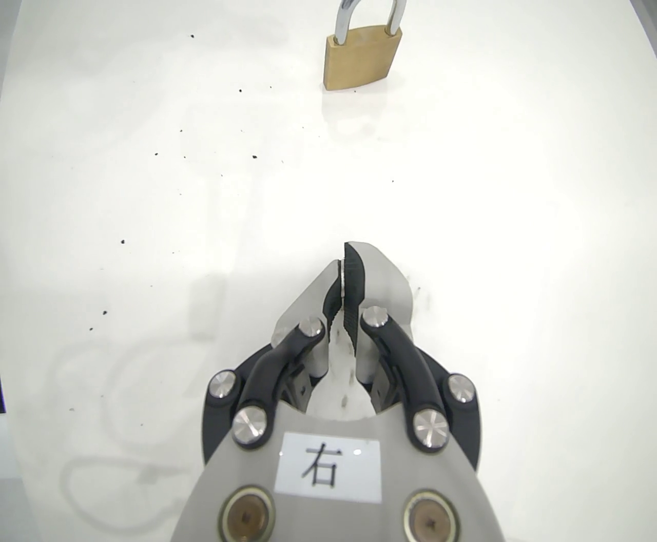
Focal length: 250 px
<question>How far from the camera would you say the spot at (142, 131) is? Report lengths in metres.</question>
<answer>0.144m.</answer>
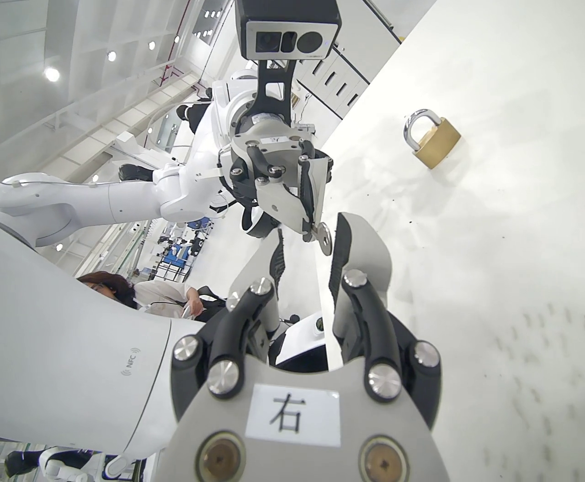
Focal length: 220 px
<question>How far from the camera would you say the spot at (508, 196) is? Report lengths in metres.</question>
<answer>0.164m.</answer>
